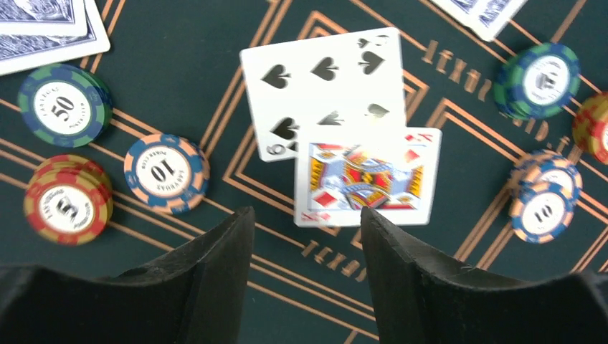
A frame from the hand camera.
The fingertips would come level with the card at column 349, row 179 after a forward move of 4.8cm.
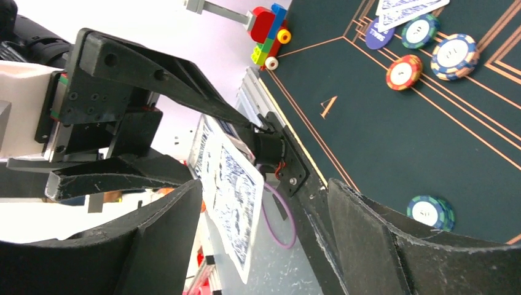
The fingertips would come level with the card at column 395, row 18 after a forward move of 28.7cm.
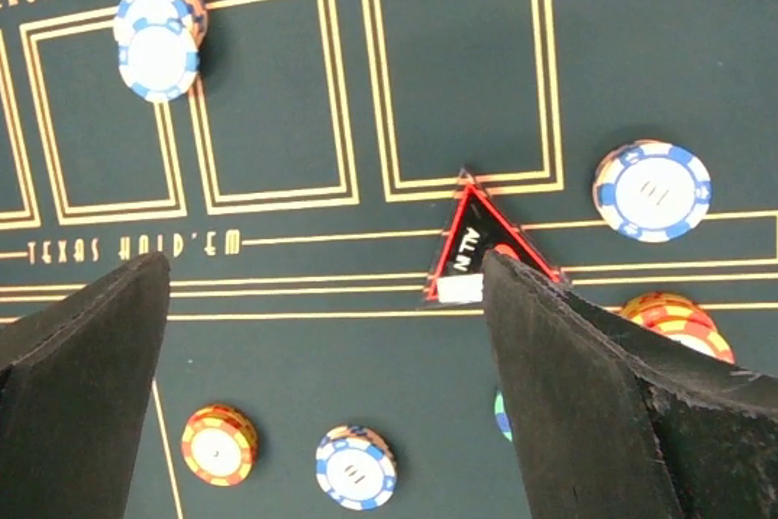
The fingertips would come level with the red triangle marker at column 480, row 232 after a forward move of 9.5cm.
